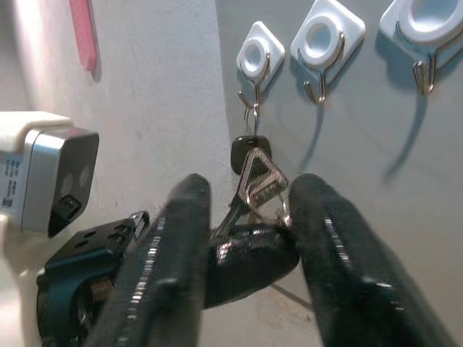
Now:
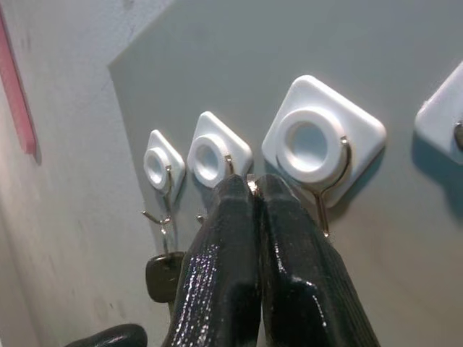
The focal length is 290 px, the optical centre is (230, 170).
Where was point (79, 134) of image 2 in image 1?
[155, 42]
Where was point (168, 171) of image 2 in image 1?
[268, 58]
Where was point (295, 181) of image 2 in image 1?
[411, 44]
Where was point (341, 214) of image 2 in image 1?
[450, 70]
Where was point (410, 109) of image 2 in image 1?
out of view
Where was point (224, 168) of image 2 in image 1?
[336, 43]
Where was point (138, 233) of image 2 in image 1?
[211, 130]
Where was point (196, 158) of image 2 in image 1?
[305, 38]
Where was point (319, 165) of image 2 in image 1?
[442, 24]
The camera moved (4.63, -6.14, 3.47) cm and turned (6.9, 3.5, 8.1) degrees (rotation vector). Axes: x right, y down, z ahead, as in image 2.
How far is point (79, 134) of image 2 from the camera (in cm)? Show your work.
Same point in image 1: (155, 42)
Lens distortion: small
With the camera's turn undone = (155, 42) rotated by (-6.9, -3.5, -8.1) degrees = (125, 92)
Disparity in x = 125 - 79 = 46 px
Pixels from centre = 125 - 230 = -105 px
Depth = (focal length * move right - pixels from centre * move ahead) / disparity = (290 * 4.63 - (-105) * 3.47) / 46 = (1342.7 - (-364.35)) / 46 = 1707.05 / 46 = 37.1 cm
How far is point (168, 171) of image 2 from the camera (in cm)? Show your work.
Same point in image 1: (268, 58)
Lens distortion: small
With the camera's turn undone = (268, 58) rotated by (-6.9, -3.5, -8.1) degrees = (236, 94)
Disparity in y = 94 - 171 = -77 px
Pixels from centre = 94 - 170 = -76 px
Depth = (focal length * move down - pixels from centre * move ahead) / disparity = (290 * (-6.14) - (-76) * 3.47) / (-77) = (-1780.6 - (-263.72)) / (-77) = -1516.88 / (-77) = 19.7 cm
